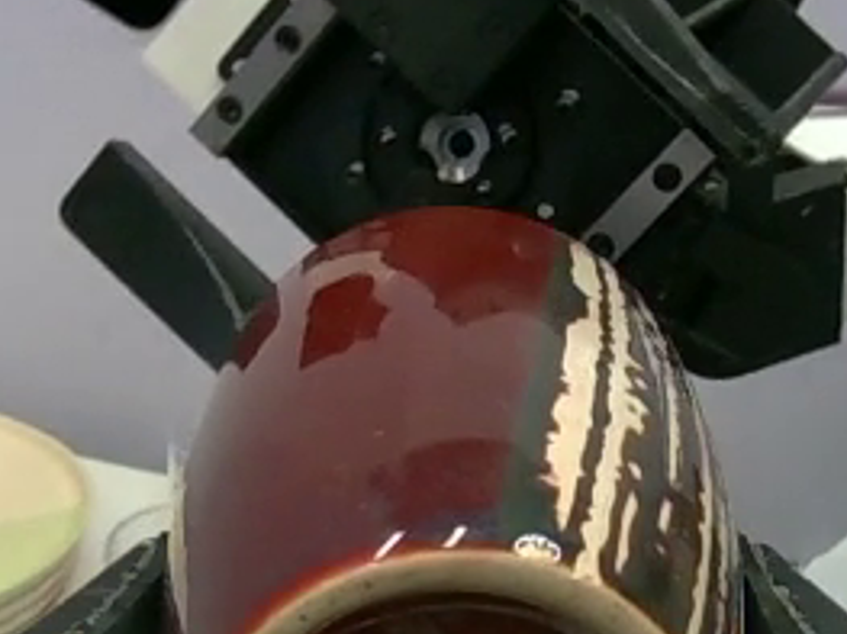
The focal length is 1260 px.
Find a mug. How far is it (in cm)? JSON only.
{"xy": [455, 542], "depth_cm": 9.5}
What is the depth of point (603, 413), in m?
0.12
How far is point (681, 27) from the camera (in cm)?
19.6
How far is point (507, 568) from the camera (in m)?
0.09
